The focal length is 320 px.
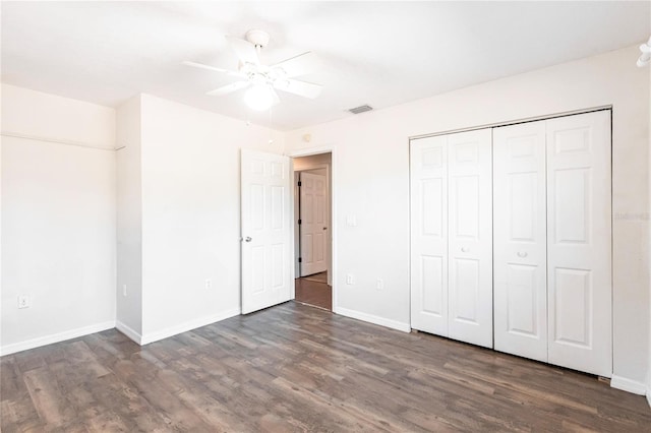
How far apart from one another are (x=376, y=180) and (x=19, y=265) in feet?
11.6

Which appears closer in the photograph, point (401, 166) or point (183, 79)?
point (183, 79)

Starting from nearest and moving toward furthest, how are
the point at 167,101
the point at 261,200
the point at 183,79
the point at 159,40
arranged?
the point at 159,40 → the point at 183,79 → the point at 167,101 → the point at 261,200

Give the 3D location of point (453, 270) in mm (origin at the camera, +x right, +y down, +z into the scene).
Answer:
(1242, 530, 3082)

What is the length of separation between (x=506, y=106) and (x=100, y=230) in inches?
164

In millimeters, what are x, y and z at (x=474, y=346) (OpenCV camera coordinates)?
(1397, 1216, 2969)

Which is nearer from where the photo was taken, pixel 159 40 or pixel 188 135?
pixel 159 40

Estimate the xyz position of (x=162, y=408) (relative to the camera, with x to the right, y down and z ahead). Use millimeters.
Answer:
(-1068, 1255, 2072)

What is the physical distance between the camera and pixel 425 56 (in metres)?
2.35

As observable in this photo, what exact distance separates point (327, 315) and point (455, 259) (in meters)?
1.68

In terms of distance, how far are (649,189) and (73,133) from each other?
4.87m

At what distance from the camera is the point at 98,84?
283 cm

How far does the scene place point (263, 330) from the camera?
3.38 metres

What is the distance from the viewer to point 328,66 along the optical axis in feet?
8.21

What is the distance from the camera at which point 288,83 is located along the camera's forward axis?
7.00 feet

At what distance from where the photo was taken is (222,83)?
9.28ft

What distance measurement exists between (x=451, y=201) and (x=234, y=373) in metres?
2.45

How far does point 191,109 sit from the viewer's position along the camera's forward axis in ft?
11.3

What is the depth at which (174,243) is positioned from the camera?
3305 millimetres

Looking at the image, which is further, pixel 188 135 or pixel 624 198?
pixel 188 135

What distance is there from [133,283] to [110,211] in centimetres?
87

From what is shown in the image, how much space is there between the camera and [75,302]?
3.23 m

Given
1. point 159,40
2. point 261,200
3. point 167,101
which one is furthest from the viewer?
point 261,200
